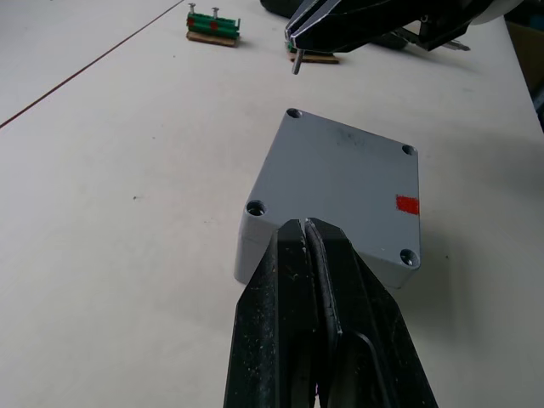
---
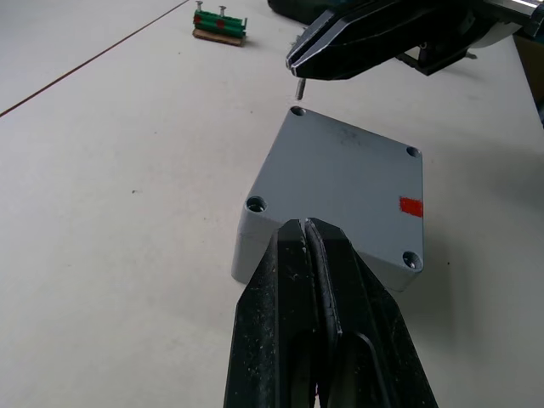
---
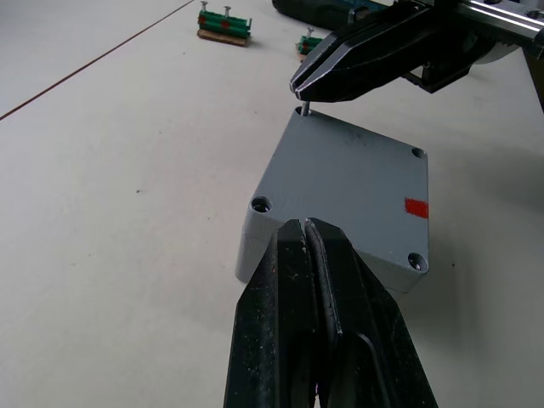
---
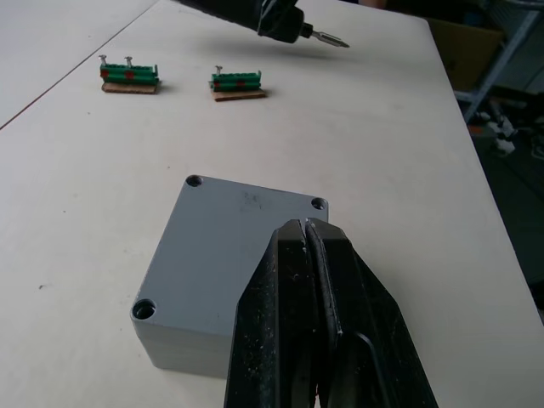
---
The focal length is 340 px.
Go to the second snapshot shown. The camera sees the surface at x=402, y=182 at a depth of 16 centimeters.
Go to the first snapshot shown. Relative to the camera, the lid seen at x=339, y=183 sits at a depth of 15 centimeters.
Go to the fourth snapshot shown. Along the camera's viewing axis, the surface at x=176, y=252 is 14 centimeters out.
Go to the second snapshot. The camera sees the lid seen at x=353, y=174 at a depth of 15 centimeters.
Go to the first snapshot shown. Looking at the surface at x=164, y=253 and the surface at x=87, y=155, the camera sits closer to the surface at x=164, y=253.
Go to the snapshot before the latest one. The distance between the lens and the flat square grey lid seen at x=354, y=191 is 14 centimeters.
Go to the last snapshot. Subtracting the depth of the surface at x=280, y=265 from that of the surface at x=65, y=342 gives 9 centimeters.
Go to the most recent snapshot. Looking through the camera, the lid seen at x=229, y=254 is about 14 centimeters away.
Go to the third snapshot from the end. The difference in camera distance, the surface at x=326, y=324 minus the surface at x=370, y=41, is -8 centimeters.
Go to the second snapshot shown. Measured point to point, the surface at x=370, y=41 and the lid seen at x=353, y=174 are 6 centimeters apart.
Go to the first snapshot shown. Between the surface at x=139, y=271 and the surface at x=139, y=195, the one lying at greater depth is the surface at x=139, y=195.
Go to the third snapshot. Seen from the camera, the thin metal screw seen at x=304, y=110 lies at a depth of 16 centimeters.
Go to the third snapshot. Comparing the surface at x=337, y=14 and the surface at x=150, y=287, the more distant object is the surface at x=337, y=14.
